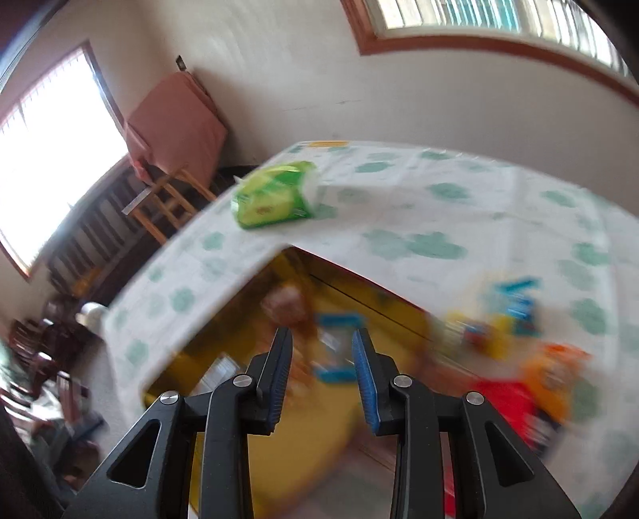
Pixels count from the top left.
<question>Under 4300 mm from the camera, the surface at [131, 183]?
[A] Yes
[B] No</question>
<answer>[A] Yes</answer>
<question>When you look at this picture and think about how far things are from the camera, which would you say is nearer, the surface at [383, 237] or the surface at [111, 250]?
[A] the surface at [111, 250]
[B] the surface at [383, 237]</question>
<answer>[B] the surface at [383, 237]</answer>
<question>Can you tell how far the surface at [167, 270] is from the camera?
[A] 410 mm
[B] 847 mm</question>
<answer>[A] 410 mm</answer>
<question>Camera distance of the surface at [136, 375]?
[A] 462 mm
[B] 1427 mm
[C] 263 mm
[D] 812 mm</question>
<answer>[C] 263 mm</answer>
